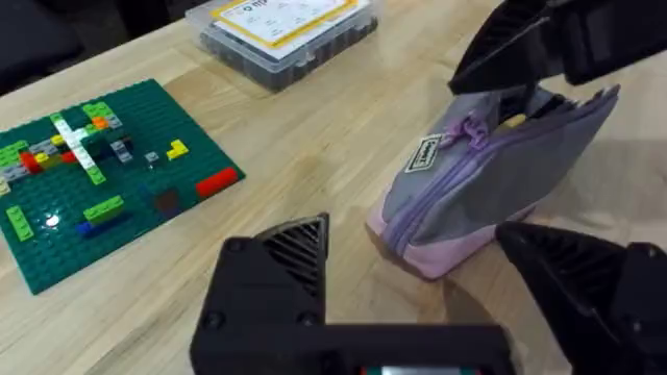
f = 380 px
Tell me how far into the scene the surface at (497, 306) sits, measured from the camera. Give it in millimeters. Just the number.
266
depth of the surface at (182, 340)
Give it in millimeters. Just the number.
234
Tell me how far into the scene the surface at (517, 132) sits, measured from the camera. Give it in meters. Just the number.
0.229
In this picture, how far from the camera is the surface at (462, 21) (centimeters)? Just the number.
51.5
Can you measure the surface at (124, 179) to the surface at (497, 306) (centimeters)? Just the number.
29.5
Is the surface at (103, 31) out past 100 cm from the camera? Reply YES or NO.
YES
